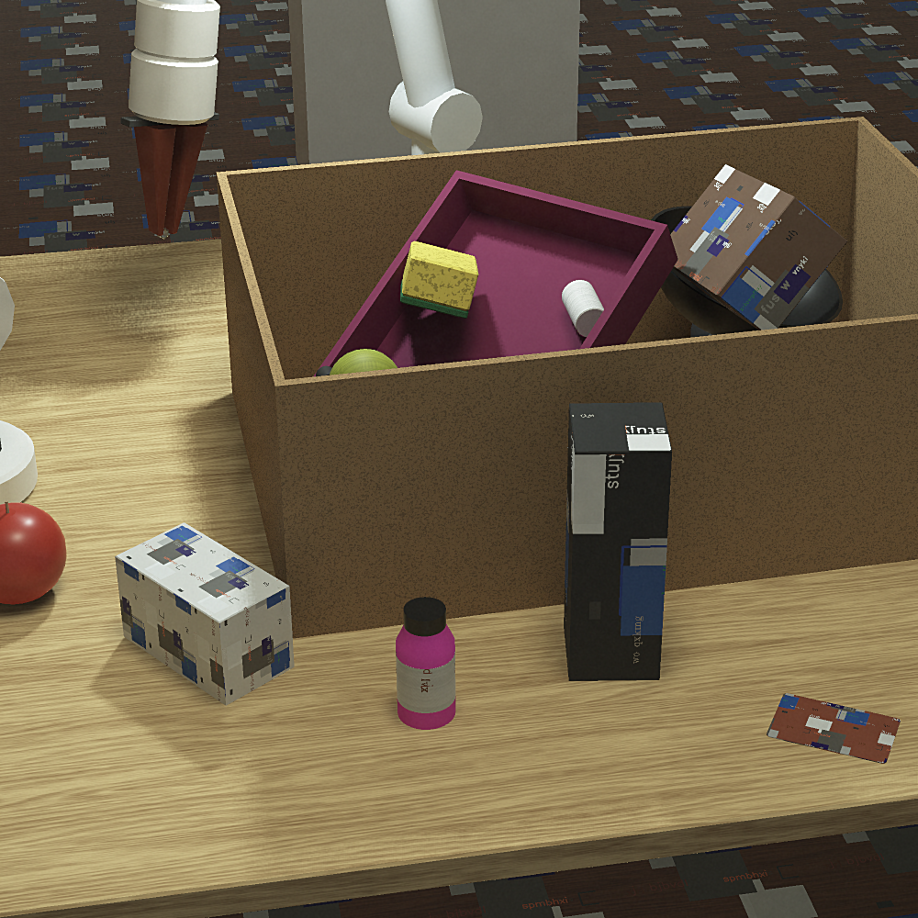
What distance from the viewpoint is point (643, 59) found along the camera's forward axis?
496.3 centimetres

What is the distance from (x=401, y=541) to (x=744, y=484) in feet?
0.887

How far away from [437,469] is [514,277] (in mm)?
284

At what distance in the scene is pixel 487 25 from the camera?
405.0 centimetres

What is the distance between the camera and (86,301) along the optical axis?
6.734ft

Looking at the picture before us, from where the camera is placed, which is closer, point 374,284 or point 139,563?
point 139,563

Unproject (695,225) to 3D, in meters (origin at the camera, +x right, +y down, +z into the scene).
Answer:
(0.201, -0.198, 1.719)

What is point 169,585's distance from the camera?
4.854 ft

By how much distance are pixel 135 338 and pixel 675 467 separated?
663 millimetres

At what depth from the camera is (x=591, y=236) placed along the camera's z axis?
5.626 ft

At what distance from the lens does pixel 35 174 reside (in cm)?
436.1

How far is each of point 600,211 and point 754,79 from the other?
328.4 centimetres

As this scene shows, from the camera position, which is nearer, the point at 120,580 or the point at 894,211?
the point at 120,580

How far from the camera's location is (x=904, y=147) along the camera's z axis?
446.4cm

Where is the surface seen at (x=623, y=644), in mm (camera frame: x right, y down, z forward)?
(121, 136, 1483)

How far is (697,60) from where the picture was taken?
495.5 centimetres

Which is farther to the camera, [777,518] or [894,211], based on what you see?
[894,211]

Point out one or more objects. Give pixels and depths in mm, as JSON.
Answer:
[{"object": "box", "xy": [753, 248], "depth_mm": 1584}, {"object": "cylinder", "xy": [582, 306], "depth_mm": 1636}]
